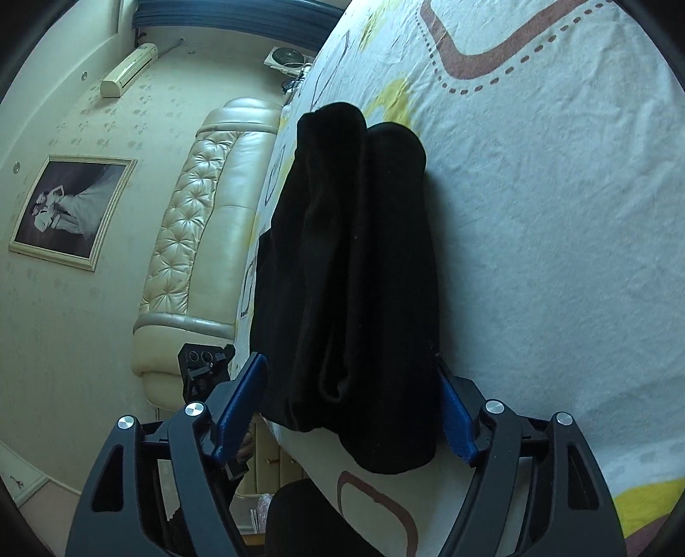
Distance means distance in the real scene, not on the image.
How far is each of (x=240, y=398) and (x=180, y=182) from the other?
63.91 inches

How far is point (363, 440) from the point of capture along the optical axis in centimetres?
9.8

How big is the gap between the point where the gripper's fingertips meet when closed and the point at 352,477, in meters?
0.101

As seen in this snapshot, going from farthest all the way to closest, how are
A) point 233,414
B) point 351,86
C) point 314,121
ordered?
point 351,86, point 314,121, point 233,414

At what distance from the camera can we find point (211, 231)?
1.176 meters

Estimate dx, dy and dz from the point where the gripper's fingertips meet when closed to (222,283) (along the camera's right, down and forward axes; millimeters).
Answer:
(-574, -52, 993)

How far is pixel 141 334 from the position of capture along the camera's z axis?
3.174 feet

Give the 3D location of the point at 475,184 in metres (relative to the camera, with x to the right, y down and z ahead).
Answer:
(0.060, -0.047, 0.105)

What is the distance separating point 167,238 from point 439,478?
4.825 feet

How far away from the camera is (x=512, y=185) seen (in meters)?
0.086

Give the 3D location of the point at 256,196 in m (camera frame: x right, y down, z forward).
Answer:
(-0.473, -0.477, 1.274)

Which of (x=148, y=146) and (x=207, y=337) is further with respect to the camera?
(x=148, y=146)

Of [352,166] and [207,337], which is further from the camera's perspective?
[207,337]

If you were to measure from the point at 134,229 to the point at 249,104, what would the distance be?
44.68 inches

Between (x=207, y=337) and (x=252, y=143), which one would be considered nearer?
(x=207, y=337)

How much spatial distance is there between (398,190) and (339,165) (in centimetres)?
3.0

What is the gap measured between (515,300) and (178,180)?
5.603ft

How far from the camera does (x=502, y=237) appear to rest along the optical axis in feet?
0.296

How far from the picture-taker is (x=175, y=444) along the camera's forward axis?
0.175 feet

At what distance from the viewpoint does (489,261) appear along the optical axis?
95 millimetres

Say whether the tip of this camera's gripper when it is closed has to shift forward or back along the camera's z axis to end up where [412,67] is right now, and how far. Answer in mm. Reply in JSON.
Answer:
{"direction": "forward", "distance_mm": 29}

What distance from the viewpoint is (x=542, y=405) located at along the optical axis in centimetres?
6.2

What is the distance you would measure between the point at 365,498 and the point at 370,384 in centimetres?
10.5

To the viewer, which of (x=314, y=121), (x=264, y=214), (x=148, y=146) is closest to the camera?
(x=314, y=121)

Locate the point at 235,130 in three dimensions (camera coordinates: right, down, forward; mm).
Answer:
(-698, -987, 1339)

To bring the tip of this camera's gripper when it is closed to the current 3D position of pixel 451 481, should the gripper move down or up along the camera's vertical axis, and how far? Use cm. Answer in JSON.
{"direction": "down", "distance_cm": 4.7}

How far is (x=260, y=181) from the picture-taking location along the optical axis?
4.267 feet
